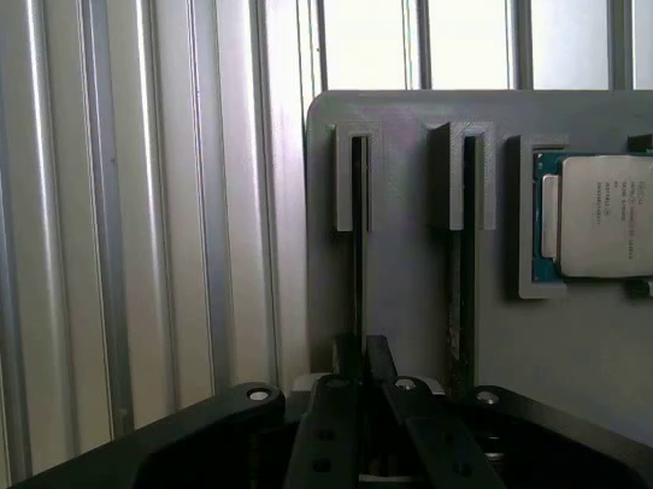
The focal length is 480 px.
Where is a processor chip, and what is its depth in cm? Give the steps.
Location: (613, 194)
Endpoints: (611, 277), (613, 156)
Apparent size = sqrt((613 - 611)**2 + (277 - 156)**2) = 121 px
Physical size ~ 4.2 cm
Depth = focal length * physical size / apparent size = 480 * 4.2 / 121 = 16.7 cm
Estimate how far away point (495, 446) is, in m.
0.097
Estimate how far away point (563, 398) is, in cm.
17.7
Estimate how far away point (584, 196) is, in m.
0.159
